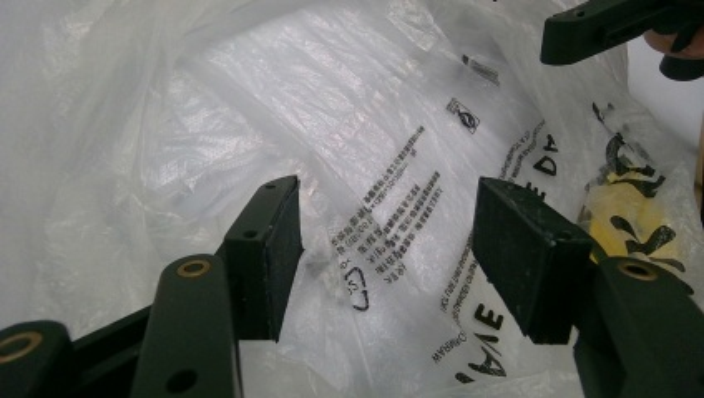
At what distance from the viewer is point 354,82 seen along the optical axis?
7.44 inches

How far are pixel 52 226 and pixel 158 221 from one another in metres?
0.031

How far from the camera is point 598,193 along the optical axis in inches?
6.73

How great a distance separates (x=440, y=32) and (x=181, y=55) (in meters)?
0.159

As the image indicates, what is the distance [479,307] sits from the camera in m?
0.160

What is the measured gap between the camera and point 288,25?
7.43 inches

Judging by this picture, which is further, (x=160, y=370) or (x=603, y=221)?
(x=603, y=221)

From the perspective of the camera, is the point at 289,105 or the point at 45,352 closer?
the point at 45,352

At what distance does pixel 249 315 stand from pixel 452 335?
0.095 meters

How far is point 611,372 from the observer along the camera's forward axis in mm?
63

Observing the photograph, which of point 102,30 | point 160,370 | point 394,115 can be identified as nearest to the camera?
point 160,370

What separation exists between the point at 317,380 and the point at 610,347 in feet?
0.292

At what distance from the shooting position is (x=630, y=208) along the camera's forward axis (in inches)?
6.10

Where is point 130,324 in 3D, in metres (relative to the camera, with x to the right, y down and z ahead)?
(-0.040, 0.022, 0.064)

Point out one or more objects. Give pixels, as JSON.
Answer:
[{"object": "printed film", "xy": [391, 218]}]

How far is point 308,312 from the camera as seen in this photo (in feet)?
0.430

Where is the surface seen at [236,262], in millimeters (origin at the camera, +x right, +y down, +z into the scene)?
(-23, 13, 72)

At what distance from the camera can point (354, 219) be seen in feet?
0.510
